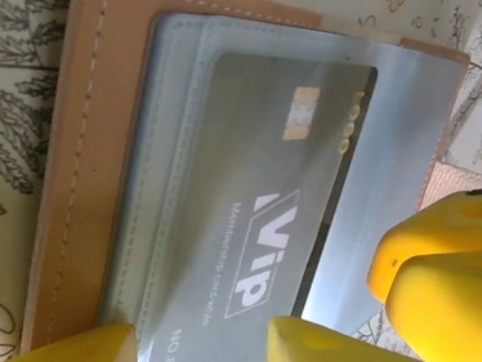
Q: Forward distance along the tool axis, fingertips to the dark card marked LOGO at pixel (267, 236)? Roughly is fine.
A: around 24 mm
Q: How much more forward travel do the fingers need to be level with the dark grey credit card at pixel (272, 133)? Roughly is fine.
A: around 23 mm
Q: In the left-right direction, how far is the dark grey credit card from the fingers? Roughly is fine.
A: 14 mm right
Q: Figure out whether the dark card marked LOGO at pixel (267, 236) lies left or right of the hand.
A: right
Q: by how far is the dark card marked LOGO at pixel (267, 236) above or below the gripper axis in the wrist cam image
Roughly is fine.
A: 8 mm up
